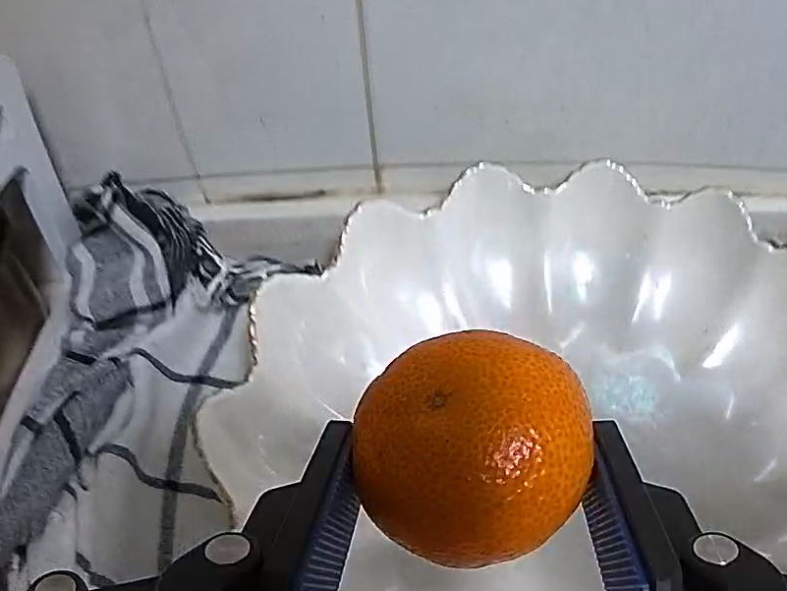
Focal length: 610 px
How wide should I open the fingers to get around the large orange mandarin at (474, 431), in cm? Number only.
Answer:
4.3
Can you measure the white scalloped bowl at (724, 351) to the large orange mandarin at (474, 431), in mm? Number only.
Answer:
223
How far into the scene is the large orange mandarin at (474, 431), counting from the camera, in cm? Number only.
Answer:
9.7
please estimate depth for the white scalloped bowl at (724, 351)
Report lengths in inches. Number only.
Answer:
11.1
